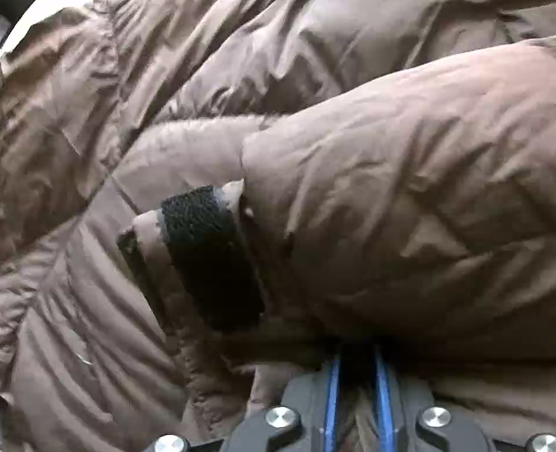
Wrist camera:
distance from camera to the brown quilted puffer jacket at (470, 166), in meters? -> 0.077m.
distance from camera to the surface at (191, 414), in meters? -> 0.145m.
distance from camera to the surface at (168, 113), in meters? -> 0.203m.
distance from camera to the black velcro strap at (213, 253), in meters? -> 0.099m.
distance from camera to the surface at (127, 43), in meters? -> 0.210m.
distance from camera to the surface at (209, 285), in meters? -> 0.102m.
